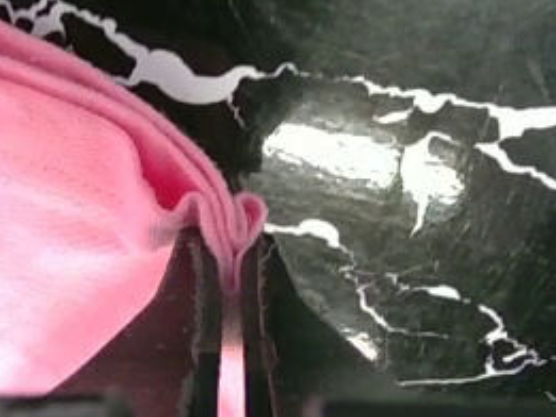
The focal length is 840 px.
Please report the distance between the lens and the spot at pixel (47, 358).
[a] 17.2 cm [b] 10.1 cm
a
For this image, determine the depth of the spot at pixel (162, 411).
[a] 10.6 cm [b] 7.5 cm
b
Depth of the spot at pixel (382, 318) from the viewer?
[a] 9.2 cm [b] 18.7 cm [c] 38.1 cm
b
